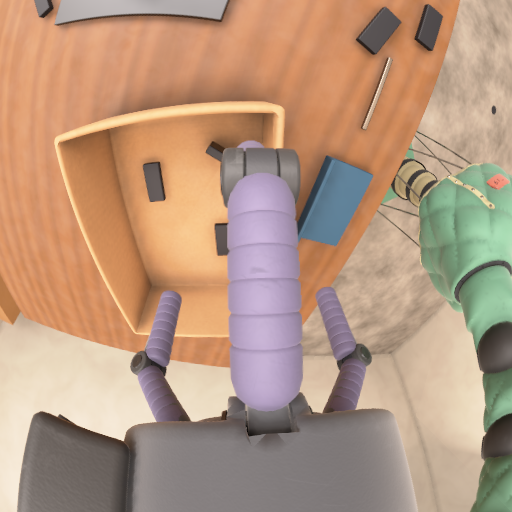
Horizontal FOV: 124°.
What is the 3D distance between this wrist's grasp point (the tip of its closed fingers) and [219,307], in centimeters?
31.3

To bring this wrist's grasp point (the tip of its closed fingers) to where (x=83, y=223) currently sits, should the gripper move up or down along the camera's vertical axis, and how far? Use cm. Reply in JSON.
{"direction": "up", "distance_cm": 4.1}

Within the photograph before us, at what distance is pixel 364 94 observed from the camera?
0.264 m

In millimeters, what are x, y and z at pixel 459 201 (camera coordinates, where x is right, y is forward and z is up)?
(472, 395, 126)

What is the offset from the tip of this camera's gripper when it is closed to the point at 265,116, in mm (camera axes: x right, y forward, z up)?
(15, 127, 175)

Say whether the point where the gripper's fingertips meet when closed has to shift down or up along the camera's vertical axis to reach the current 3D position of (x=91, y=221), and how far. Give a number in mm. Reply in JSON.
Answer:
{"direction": "up", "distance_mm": 46}

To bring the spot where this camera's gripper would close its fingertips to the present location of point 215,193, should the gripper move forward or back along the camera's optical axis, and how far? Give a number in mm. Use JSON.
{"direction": "forward", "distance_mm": 217}

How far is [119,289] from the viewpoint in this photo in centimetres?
32.1

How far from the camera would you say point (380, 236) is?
4.888 feet

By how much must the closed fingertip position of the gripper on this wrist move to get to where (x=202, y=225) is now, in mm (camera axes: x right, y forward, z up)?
(-85, 250, 52)

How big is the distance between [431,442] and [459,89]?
338.9 centimetres

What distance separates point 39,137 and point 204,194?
33.1 cm

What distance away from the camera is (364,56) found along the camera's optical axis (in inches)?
8.89

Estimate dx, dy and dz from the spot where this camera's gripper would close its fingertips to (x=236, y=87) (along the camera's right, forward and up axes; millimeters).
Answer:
(-22, 128, 227)

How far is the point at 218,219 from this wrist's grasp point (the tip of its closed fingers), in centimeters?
25.9

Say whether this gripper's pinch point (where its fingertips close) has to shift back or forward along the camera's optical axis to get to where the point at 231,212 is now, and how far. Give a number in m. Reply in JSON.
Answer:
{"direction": "back", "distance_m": 0.087}

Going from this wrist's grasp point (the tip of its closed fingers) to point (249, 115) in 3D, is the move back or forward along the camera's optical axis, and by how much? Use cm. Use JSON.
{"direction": "forward", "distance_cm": 14.7}

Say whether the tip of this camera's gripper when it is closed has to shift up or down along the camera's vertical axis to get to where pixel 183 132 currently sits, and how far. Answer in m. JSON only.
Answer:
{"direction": "up", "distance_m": 0.172}

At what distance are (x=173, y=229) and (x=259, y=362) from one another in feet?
1.242

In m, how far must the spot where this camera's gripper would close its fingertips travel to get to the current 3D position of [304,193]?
0.270
